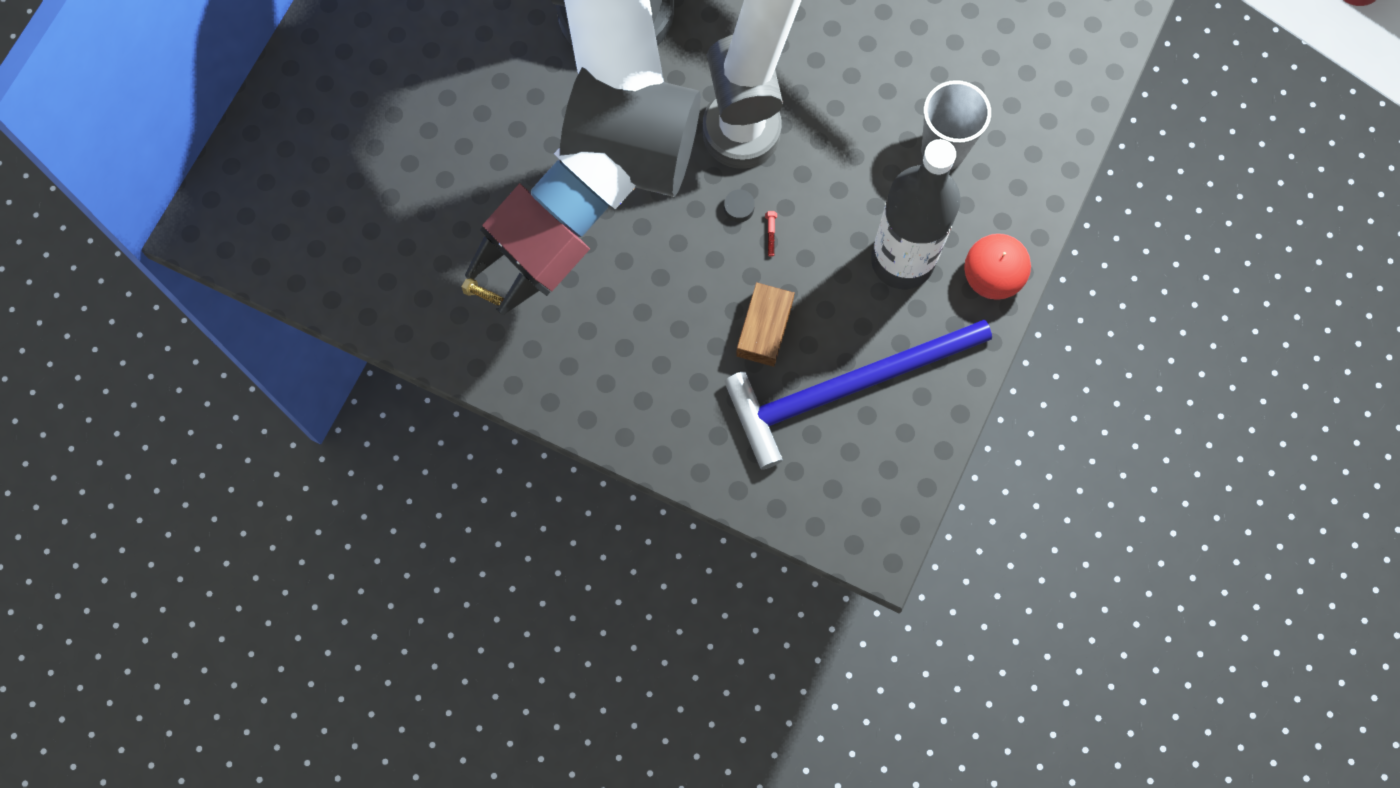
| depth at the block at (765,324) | 181 centimeters. |
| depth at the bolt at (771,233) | 186 centimeters. |
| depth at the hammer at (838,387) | 180 centimeters. |
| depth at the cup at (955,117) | 187 centimeters. |
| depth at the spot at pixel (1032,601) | 270 centimeters. |
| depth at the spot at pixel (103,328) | 283 centimeters. |
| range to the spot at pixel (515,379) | 182 centimeters. |
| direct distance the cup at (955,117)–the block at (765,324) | 34 centimeters. |
